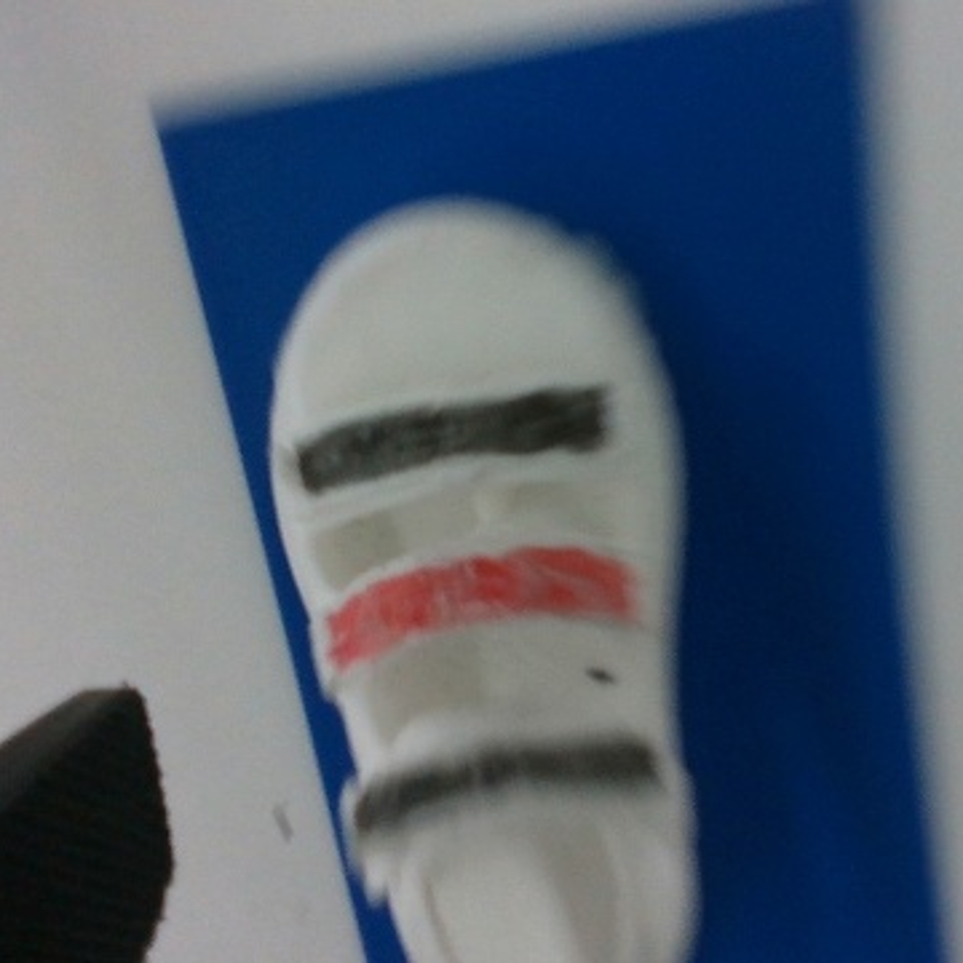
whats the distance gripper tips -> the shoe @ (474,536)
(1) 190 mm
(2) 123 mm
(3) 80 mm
3

